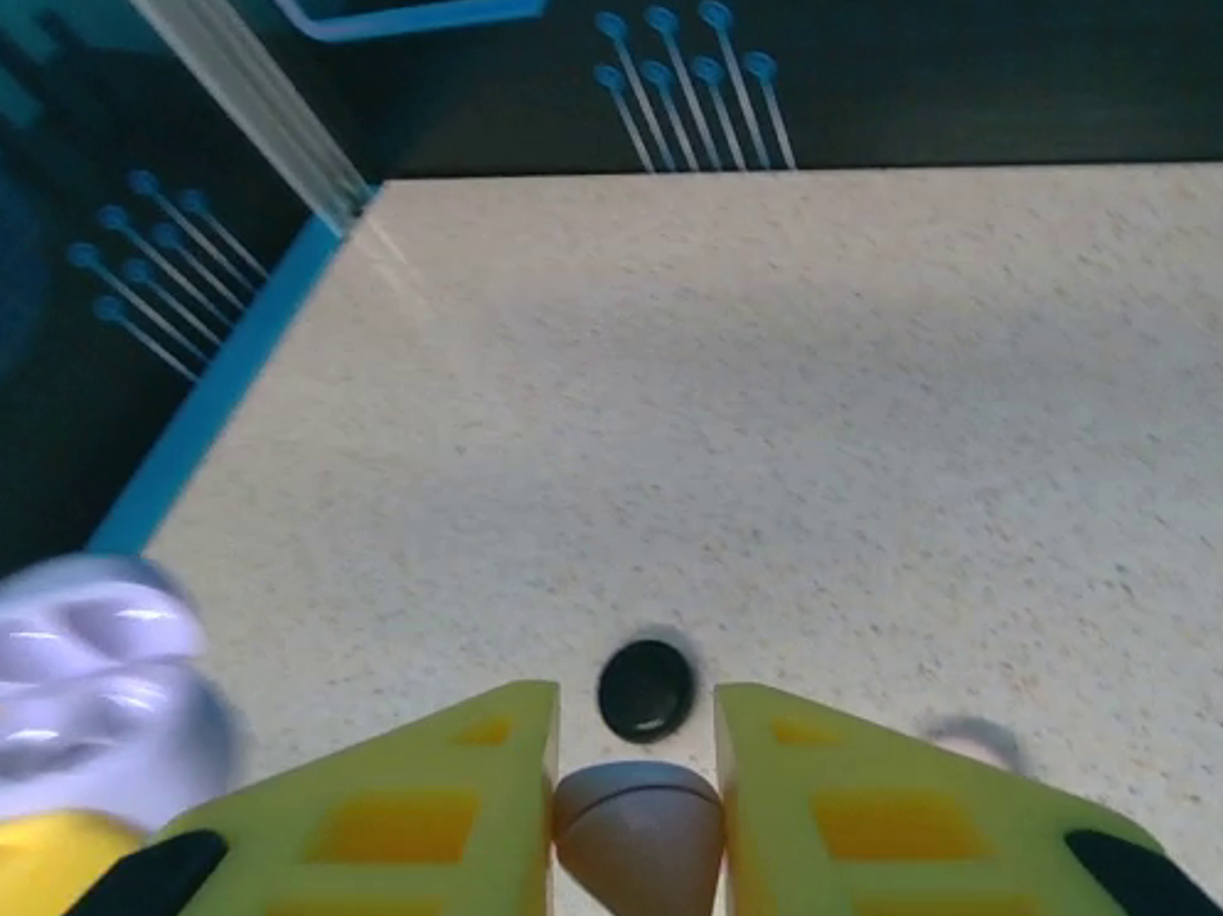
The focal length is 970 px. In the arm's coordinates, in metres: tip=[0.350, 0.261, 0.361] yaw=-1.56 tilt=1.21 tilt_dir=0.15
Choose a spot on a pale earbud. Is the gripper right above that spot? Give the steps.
Pale earbud: pixel (638, 831)
Where the gripper would land: (637, 729)
Offset right in the picture ~ 0.001 m
Offset up in the picture ~ -0.010 m
Picture right, in the arm's axes = (cos(yaw), sin(yaw)) = (cos(-1.56), sin(-1.56)) = (0.011, -1.000)
Picture up, in the arm's axes = (-sin(yaw), cos(yaw)) = (1.000, 0.011)
Move = offset right * picture right + offset up * picture up = 0.001 * (0.011, -1.000) + (-0.010) * (1.000, 0.011) = (-0.010, -0.001) m
Goal = tip + move = (0.350, 0.261) + (-0.010, -0.001) = (0.340, 0.260) m
Distance to move = sqrt((-0.010)**2 + (-0.001)**2) = 0.010 m
Lined up (within 0.02 m)? 0.010 < 0.02, so yes
